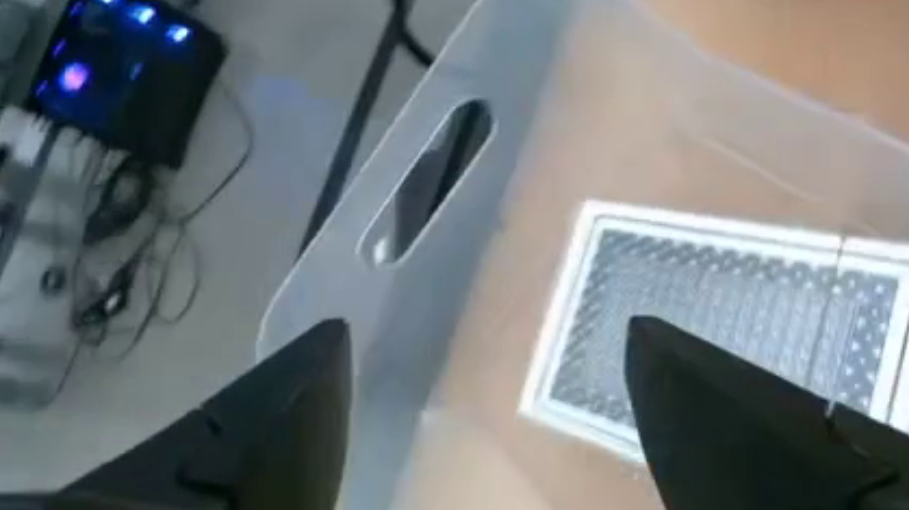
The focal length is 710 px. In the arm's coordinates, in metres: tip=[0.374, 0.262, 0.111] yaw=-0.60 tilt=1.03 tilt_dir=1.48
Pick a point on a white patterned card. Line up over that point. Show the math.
White patterned card: at (738, 330)
Going straight down, the gripper lands at: (718, 443)
Error right in the image ≈ 0.013 m
Error up in the image ≈ 0.025 m
Image right, in the arm's axes = (cos(yaw), sin(yaw)) = (cos(-0.60), sin(-0.60)) = (0.825, -0.565)
Image up, in the arm's axes = (-sin(yaw), cos(yaw)) = (0.565, 0.825)
Move = error right × image right + error up × image up = 0.013 × (0.825, -0.565) + 0.025 × (0.565, 0.825) = (0.025, 0.013) m
Target = tip + move = (0.374, 0.262) + (0.025, 0.013) = (0.399, 0.275) m
Length of the move = √(0.025² + 0.013²) = 0.028 m
Already lined up (within 0.02 m)? 0.028 ≥ 0.02, so no
